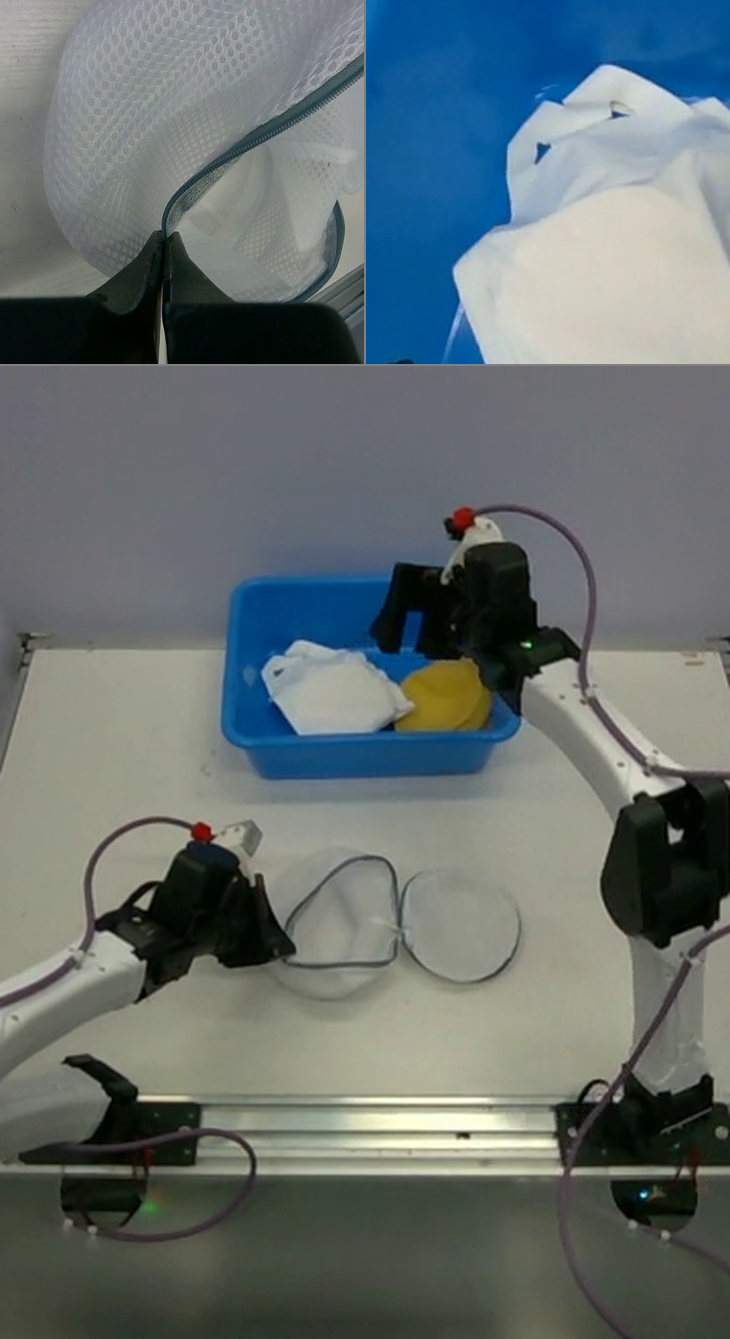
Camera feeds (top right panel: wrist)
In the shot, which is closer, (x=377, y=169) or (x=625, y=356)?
(x=625, y=356)

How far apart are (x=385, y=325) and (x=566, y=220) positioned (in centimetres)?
12.1

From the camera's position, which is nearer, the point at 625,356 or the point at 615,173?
the point at 625,356

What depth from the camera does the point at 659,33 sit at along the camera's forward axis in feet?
1.246

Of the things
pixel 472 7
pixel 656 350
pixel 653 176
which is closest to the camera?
pixel 656 350

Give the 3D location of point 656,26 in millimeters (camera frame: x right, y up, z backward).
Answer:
(59, 83, -375)

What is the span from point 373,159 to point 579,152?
0.114 m

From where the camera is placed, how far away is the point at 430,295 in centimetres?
41.1

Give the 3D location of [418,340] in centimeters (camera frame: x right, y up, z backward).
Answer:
(-7.7, -9.4, -40.4)

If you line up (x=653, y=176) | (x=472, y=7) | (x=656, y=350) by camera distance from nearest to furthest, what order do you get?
(x=656, y=350) < (x=653, y=176) < (x=472, y=7)

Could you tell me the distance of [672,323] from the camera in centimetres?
31.2

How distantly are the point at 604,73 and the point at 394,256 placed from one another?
16.7 centimetres

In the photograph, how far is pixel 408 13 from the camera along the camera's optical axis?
387mm

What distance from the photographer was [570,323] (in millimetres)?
341

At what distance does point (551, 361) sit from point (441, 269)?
108mm

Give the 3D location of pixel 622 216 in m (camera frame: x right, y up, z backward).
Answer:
(0.038, -0.018, -0.349)

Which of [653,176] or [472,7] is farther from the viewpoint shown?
[472,7]

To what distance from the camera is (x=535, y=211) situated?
405 mm

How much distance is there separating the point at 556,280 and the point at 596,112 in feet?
0.392

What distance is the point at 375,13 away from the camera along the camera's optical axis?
37.8 centimetres

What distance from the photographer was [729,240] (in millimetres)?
322

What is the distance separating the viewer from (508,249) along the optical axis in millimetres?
376

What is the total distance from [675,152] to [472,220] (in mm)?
140
